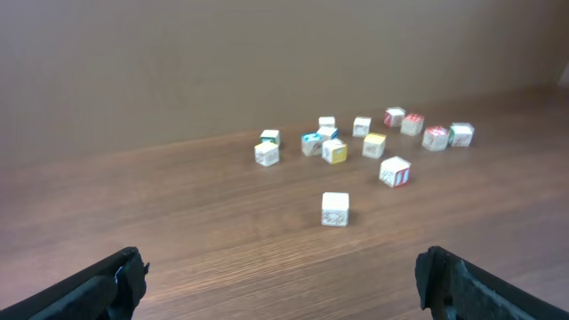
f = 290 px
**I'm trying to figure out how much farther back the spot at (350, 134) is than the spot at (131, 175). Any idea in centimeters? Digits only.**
10.2

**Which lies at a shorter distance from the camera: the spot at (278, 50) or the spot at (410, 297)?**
spot at (410, 297)

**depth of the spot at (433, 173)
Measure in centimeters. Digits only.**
45.5

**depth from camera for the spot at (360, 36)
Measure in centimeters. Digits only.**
61.1

